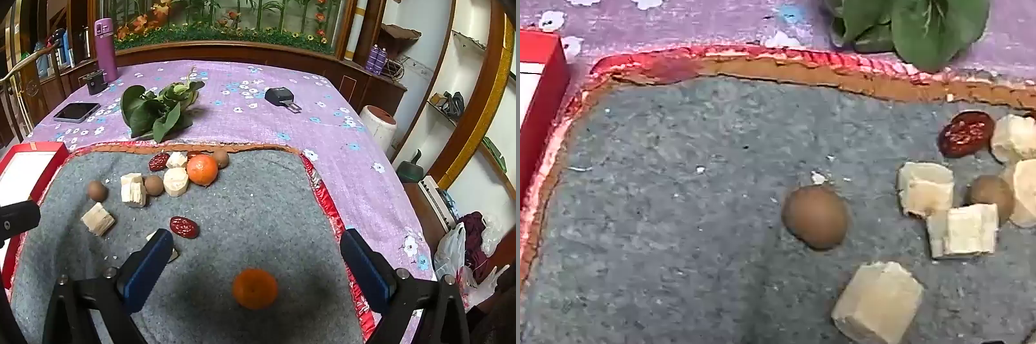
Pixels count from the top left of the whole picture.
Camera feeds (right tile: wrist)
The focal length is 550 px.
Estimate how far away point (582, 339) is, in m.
0.193
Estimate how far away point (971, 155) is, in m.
0.250
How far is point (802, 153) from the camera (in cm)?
24.1
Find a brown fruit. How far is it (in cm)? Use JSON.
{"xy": [816, 215], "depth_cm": 21.0}
